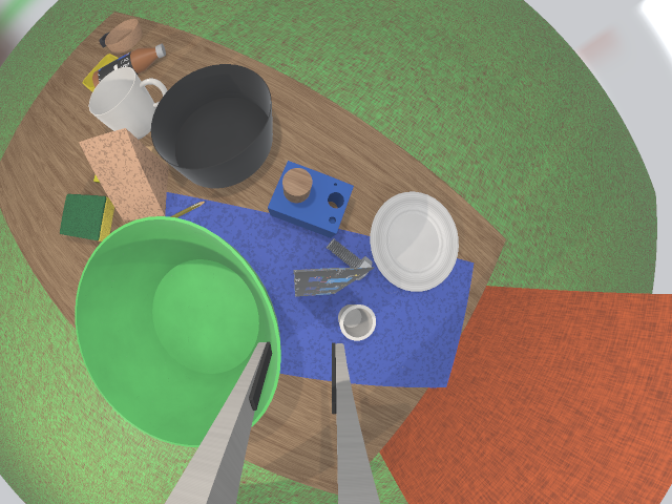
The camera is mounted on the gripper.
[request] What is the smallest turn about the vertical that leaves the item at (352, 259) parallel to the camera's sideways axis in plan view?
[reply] 38°.
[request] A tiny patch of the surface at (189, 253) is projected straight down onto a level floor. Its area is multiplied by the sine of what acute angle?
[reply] 22°.
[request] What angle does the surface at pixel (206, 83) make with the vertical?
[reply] 2°.
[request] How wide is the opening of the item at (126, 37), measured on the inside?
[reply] 4 inches.
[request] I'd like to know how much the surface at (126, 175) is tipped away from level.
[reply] 59°.
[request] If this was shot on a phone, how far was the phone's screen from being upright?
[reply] 80°.
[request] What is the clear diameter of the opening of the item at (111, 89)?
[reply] 4 inches.
